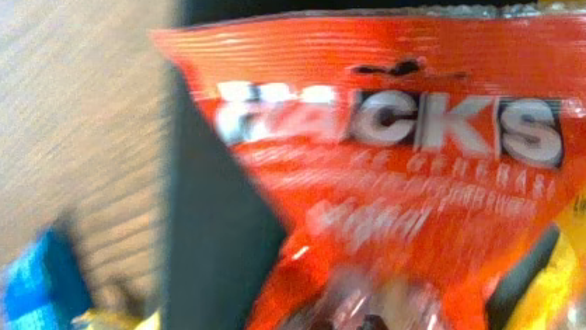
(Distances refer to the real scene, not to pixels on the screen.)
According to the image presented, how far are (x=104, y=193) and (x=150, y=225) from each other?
1.65 inches

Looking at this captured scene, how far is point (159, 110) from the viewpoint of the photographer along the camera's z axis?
0.804ft

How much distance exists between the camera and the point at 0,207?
0.35 meters

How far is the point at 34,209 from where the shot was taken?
12.61 inches

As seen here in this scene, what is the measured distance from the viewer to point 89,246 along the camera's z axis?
0.943 feet

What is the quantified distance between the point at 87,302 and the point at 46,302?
0.90 inches

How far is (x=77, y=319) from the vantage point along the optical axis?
0.27 meters

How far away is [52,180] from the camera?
30.5cm

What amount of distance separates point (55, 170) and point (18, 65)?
0.249 ft

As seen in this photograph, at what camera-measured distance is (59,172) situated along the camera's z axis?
0.985ft

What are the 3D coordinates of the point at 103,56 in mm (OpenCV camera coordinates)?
(-104, -60, 269)

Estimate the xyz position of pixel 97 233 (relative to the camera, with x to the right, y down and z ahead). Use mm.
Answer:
(-114, 41, 281)

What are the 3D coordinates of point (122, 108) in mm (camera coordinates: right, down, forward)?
(-92, -30, 262)

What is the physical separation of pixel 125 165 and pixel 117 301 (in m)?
0.08

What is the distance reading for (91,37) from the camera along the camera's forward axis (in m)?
0.27

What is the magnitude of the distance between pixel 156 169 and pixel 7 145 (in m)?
0.15

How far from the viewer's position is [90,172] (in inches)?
11.11
